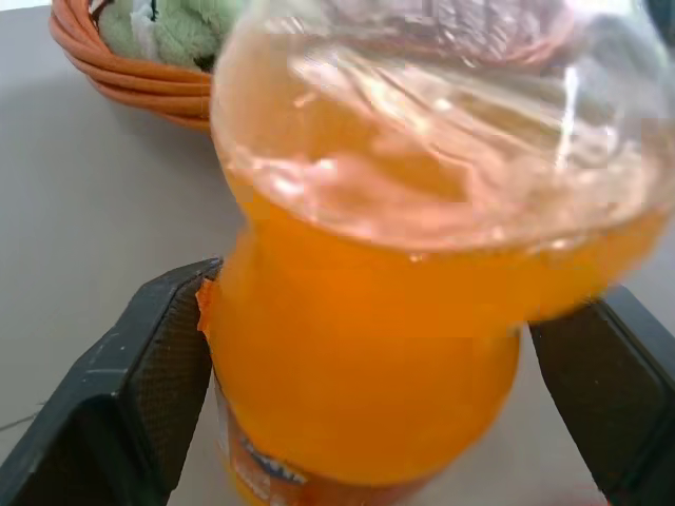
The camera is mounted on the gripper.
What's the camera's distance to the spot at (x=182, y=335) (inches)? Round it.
Its depth is about 3 inches.
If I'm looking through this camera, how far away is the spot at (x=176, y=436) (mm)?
About 69 millimeters.
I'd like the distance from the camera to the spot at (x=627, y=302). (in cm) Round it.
I'd estimate 7 centimeters.
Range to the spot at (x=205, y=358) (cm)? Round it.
8 centimeters or so.
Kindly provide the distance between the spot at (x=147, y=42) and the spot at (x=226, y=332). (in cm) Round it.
Straight line: 14 centimeters.
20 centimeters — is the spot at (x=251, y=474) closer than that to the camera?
Yes
